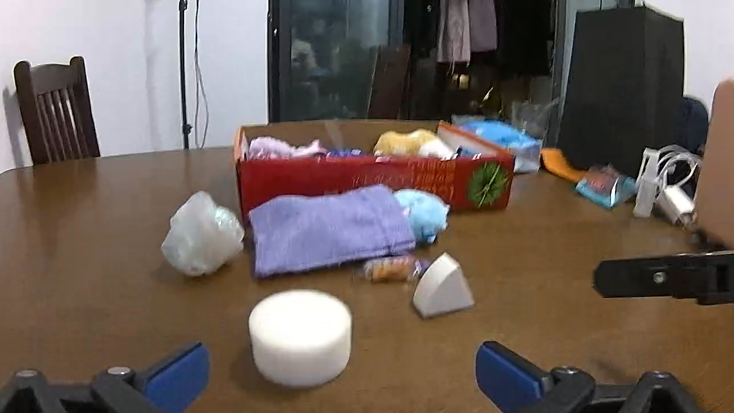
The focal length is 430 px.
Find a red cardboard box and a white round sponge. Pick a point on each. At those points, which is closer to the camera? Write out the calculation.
Red cardboard box: at (369, 170), depth ≈ 43.4 cm
White round sponge: at (299, 337), depth ≈ 22.5 cm
Depths: 22.5 < 43.4
Answer: white round sponge
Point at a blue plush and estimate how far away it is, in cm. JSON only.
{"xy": [425, 220], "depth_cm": 38.6}
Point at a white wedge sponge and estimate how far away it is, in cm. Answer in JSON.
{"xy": [442, 289], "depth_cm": 29.3}
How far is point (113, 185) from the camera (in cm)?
56.6
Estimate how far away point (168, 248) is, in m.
0.325
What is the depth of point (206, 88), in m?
1.802
